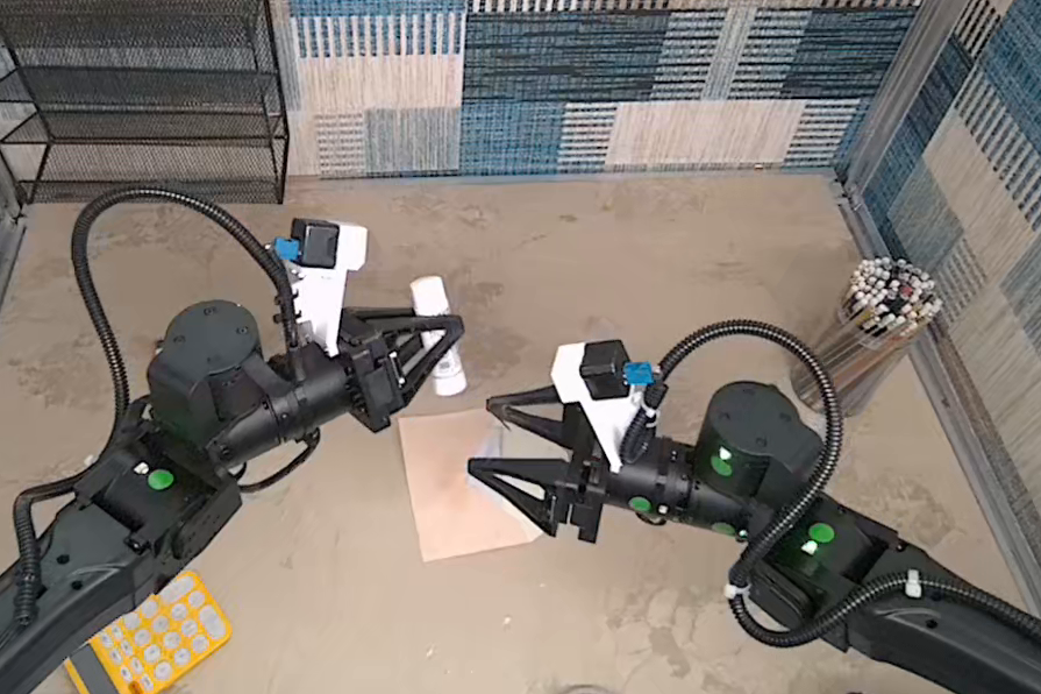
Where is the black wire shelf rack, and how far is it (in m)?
(106, 64), 1.117 m
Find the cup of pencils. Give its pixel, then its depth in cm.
(888, 303), 86.3 cm
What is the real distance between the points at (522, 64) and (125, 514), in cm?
79.0
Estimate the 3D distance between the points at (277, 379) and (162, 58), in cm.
70.5
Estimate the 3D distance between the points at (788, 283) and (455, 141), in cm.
47.1
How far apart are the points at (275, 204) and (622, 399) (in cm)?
61.3
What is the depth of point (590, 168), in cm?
126.1
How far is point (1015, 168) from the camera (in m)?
0.945
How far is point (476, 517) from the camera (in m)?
0.921
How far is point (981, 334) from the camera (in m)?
1.015
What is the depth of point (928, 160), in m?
1.104
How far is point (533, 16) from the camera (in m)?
1.068
